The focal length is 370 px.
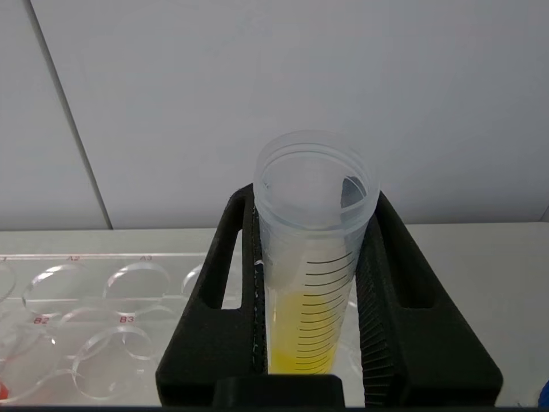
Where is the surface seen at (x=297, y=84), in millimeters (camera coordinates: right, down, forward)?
(15, -83, 256)

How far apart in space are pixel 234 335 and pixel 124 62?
0.717 ft

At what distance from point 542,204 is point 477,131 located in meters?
0.115

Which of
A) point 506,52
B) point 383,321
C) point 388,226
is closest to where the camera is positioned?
point 383,321

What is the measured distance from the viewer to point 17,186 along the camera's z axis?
0.295m

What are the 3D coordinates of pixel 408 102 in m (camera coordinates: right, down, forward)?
(0.097, -0.074, 0.269)

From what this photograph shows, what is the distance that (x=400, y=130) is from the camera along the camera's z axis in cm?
28.2

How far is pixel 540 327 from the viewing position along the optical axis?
9.50 inches

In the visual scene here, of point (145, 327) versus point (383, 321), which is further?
point (145, 327)

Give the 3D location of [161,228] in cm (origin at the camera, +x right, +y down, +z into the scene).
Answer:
(-9.9, 1.9, 32.8)

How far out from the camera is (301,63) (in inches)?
9.72

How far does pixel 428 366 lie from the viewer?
0.070 meters

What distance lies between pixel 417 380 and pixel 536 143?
0.998 ft

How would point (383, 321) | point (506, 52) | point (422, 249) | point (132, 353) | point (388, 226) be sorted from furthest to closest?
point (422, 249) > point (506, 52) > point (132, 353) > point (388, 226) > point (383, 321)

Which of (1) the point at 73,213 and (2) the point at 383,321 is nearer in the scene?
(2) the point at 383,321

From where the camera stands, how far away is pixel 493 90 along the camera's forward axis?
266 millimetres

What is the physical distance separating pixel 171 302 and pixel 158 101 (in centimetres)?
13.6

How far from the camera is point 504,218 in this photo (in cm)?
34.3

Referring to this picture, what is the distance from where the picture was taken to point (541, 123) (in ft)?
0.936

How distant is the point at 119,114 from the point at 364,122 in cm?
17.6

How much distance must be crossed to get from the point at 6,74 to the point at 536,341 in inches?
15.02

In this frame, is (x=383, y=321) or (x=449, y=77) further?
(x=449, y=77)

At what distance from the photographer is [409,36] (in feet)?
0.786
